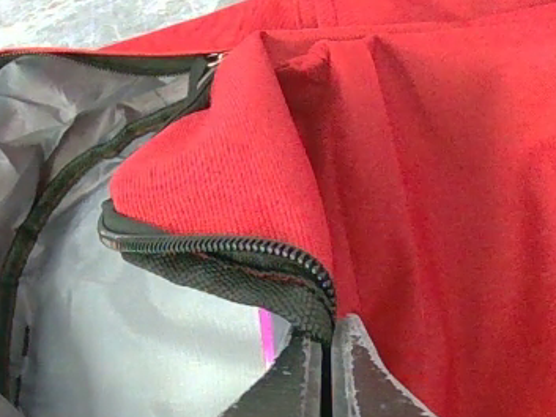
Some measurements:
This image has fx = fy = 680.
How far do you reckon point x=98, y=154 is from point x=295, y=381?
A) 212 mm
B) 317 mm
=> B) 317 mm
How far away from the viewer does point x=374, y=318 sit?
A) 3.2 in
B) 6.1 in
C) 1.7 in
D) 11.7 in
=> D) 11.7 in
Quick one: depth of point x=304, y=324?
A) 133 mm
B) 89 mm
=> A) 133 mm
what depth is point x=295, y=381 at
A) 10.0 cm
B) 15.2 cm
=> A) 10.0 cm
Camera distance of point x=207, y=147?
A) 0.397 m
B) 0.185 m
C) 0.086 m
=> B) 0.185 m
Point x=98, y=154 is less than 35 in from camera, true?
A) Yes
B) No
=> A) Yes
